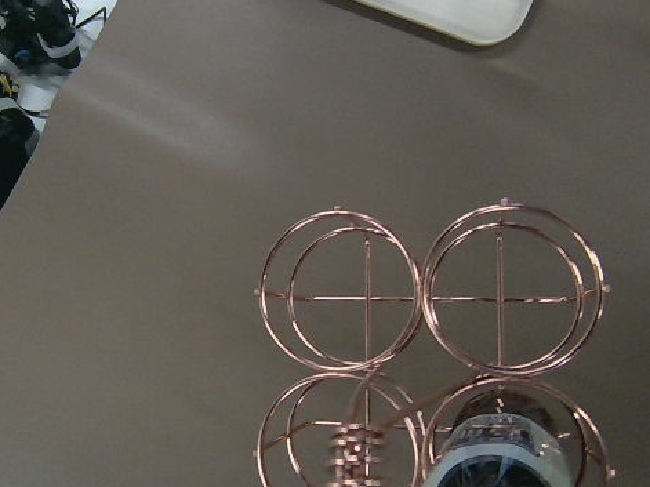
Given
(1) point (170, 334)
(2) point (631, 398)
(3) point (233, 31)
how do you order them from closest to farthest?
(2) point (631, 398)
(1) point (170, 334)
(3) point (233, 31)

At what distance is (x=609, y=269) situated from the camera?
54.6cm

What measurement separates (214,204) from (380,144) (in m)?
0.16

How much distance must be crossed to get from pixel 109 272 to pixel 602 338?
43.7 centimetres

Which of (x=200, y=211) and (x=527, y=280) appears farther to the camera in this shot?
(x=200, y=211)

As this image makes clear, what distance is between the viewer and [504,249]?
0.56 meters

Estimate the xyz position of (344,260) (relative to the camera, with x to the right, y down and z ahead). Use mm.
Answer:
(17, 15, 572)

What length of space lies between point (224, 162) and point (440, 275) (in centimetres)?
22.4

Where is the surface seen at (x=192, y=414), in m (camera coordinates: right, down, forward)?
(-0.118, 0.153, 0.563)

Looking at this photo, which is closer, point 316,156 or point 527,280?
point 527,280

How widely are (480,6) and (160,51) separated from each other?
30.2 cm

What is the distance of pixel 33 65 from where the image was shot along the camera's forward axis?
26.69 inches

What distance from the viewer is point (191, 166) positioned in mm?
603

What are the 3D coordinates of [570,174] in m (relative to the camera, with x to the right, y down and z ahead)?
(0.209, -0.058, 0.563)

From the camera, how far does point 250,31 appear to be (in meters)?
0.62

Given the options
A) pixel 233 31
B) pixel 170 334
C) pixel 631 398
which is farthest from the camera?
pixel 233 31

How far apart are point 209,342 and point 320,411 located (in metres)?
0.12

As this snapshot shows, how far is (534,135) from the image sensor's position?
57.2 centimetres

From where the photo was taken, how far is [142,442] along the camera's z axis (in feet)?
1.85

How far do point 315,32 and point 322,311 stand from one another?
0.854 ft

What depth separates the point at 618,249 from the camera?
21.57 inches

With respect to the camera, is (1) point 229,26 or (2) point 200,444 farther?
(1) point 229,26

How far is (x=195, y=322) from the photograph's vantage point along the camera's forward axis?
0.58 metres
